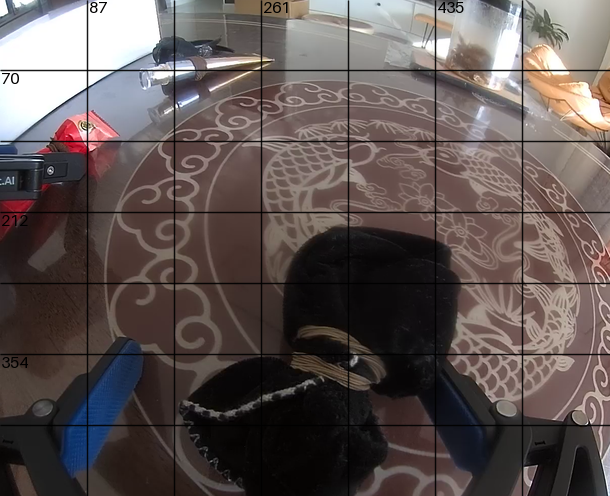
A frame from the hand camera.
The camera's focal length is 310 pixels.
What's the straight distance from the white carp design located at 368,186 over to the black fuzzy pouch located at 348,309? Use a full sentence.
The straight-line distance between the white carp design located at 368,186 and the black fuzzy pouch located at 348,309 is 98 mm.
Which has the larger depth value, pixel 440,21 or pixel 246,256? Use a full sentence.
When pixel 440,21 and pixel 246,256 are compared by camera distance, the farther is pixel 440,21.
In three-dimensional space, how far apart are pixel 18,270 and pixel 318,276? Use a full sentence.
Taking depth into account, pixel 18,270 and pixel 318,276 are 167 mm apart.
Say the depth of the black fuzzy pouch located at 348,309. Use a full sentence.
The black fuzzy pouch located at 348,309 lies at roughly 98 mm from the camera.
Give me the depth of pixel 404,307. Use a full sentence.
Pixel 404,307 sits 95 mm from the camera.
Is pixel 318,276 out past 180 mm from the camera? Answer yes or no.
No
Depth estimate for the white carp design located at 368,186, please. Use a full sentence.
From the viewpoint of this photo, the white carp design located at 368,186 is 176 mm away.
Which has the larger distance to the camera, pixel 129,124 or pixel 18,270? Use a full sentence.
Depth comparison of pixel 129,124 and pixel 18,270: the farther is pixel 129,124.
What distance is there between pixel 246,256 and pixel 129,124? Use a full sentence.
Pixel 246,256 and pixel 129,124 are 167 mm apart.
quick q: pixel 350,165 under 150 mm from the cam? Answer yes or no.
No
